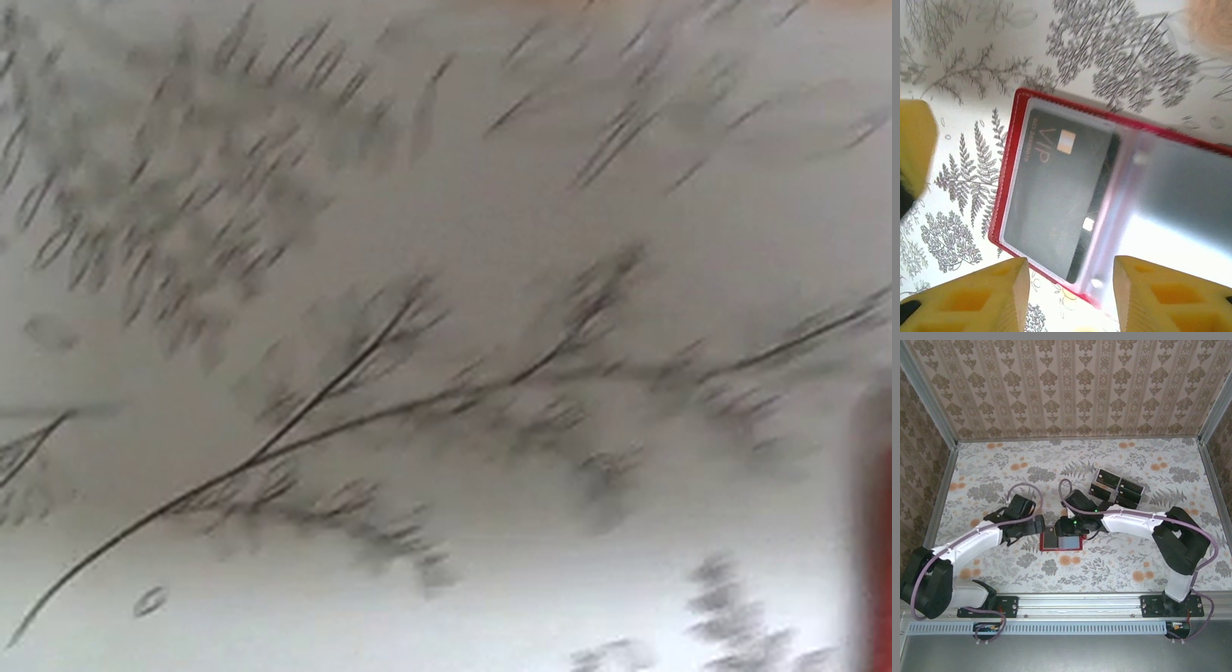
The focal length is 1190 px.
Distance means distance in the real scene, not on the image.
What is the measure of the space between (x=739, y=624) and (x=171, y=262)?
0.273 feet

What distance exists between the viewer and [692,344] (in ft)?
0.482

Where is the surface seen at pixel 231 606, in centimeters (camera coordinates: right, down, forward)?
(-2.5, 3.2, 14.7)

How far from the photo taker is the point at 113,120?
0.146 meters

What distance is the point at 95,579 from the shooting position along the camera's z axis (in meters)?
0.146

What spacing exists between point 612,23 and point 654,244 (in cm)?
2.8

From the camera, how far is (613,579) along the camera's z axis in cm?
14.7

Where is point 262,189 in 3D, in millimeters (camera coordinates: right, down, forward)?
(-22, -18, 146)

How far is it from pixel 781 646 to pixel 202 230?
8.9 cm

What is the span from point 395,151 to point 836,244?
57 mm

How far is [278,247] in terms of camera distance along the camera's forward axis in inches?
5.75

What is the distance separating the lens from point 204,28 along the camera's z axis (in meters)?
0.145

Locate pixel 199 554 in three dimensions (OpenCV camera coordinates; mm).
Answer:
(-29, 26, 147)

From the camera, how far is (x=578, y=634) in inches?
5.80

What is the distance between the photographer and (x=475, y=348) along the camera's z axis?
5.77 inches

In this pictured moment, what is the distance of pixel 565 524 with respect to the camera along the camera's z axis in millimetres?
147

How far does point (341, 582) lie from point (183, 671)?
21 mm

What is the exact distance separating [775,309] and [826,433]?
17 mm
